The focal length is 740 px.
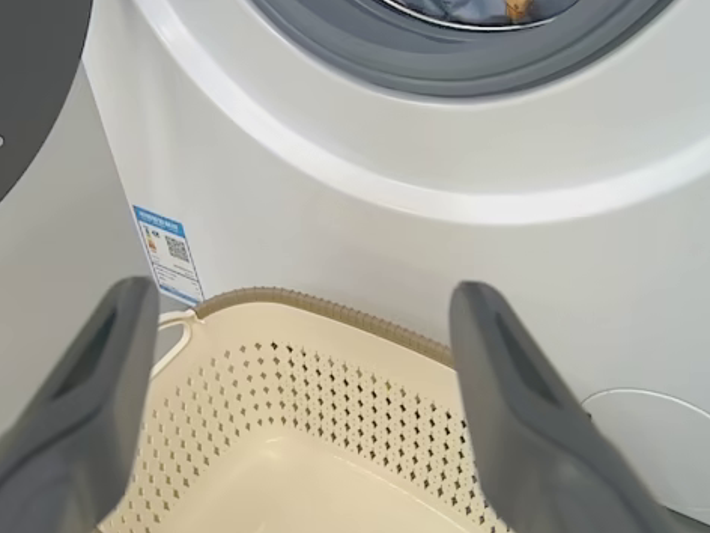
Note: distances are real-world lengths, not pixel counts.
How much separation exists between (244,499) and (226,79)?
0.316 meters

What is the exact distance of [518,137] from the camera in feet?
1.381

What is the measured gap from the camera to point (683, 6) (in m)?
0.333

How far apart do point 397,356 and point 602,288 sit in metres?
0.145

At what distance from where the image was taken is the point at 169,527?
550 millimetres

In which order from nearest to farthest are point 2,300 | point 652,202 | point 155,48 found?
point 652,202
point 155,48
point 2,300

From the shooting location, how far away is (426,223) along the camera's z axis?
18.63 inches

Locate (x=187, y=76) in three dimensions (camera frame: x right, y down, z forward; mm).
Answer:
(-119, -134, 502)

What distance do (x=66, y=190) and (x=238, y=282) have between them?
0.424 meters

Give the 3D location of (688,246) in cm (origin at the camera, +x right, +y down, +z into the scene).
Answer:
(16.5, -1.1, 38.9)

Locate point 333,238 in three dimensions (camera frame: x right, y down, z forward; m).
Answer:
(-0.017, -0.020, 0.533)

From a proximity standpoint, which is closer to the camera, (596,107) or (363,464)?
(596,107)

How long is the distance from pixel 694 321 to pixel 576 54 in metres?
0.156

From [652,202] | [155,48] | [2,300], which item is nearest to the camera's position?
[652,202]

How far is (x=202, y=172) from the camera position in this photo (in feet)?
1.856

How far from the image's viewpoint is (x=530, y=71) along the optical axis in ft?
1.279

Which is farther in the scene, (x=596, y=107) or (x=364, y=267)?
(x=364, y=267)

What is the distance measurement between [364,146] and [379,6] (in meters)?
0.094

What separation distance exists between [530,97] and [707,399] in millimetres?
199

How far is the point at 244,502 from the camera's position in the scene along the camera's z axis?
57.7cm

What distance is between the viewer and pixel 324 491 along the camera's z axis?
1.912 feet

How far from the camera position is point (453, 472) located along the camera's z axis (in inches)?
20.46
